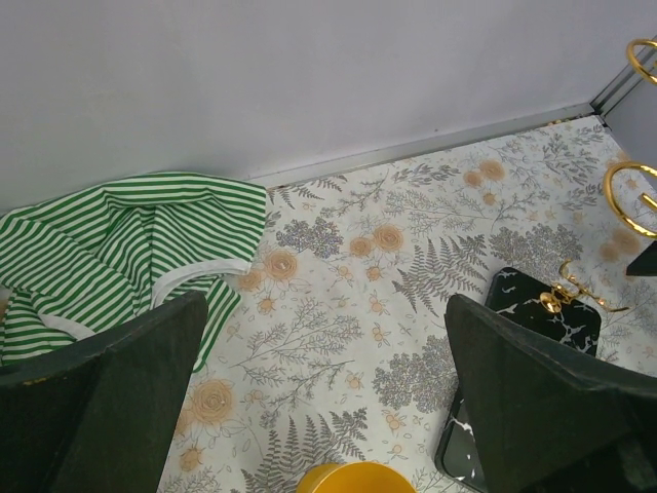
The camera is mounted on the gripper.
From the camera's point of view, how much farther is point (439,138) than point (313,297)? Use a full sentence.
The offset in depth of point (439,138) relative to point (313,297) is 14.6 cm.

the depth at point (394,155)? Tell me briefly.
The camera is separated from point (394,155) by 59.7 cm.

Does point (53,372) appear closer to the camera than point (63,241) in this picture?
Yes

How far into the scene is point (78,55), counting from the camera? Tell me briefly.
The photo places point (78,55) at a depth of 32.0 cm.

I need the actual distance from point (63,241) to point (439,138), not the on-screen one. Use a full sentence.
Taking depth into account, point (63,241) and point (439,138) are 53.3 cm apart.

What is the direct line distance between point (78,55) and point (53,372)? Tell me briefly.
The Euclidean distance from point (78,55) to point (53,372) measures 34.2 cm.

Find the distance between point (136,349) and the camera. Tell me briefly.
From the lens, point (136,349) is about 9.8 cm away.

